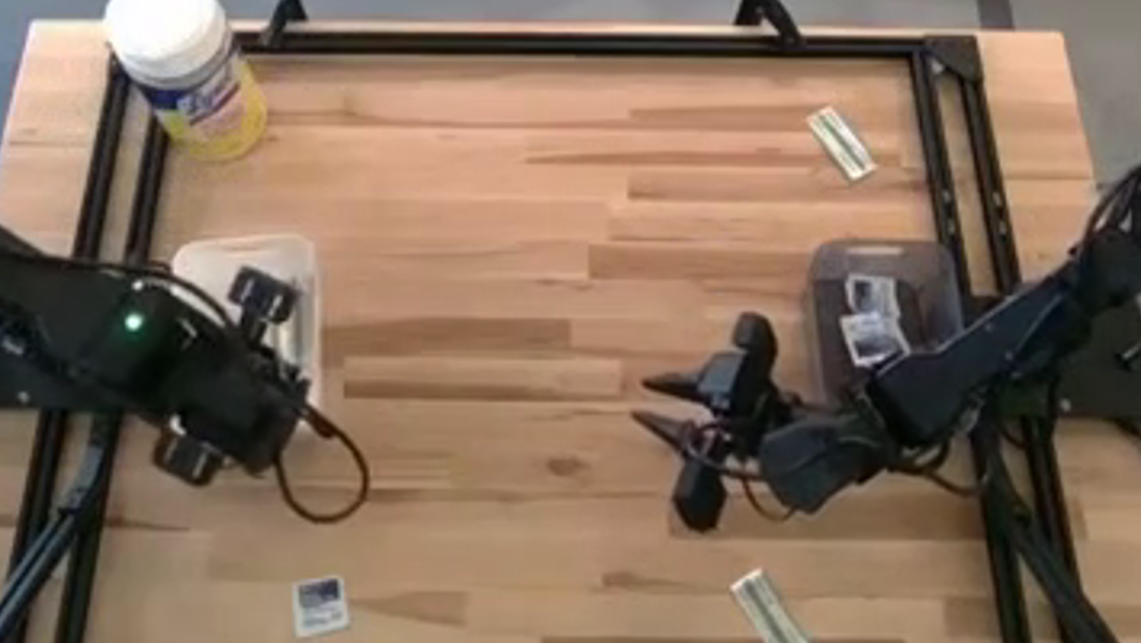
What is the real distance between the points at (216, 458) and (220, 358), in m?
0.098
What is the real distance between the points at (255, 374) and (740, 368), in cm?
38.4
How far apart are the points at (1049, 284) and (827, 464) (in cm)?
19.7
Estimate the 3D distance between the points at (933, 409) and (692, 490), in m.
0.194
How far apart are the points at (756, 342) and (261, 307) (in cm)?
42.2
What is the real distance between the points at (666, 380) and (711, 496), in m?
0.120
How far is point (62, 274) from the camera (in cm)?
67.8
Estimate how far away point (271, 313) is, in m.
0.843
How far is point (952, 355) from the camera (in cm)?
75.7
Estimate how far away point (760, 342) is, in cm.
88.9
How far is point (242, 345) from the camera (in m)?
0.851
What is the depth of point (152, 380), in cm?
73.7
